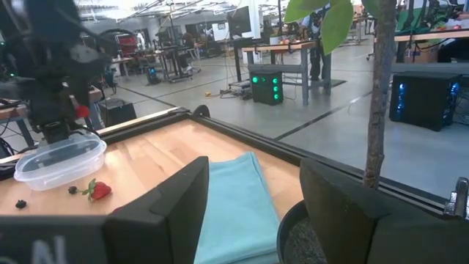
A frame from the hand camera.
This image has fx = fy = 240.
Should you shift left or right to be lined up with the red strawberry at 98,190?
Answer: left
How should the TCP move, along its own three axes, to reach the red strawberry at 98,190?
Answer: 0.268 m left / 0.204 m down / 0.283 m forward
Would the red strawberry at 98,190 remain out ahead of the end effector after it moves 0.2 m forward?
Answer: yes
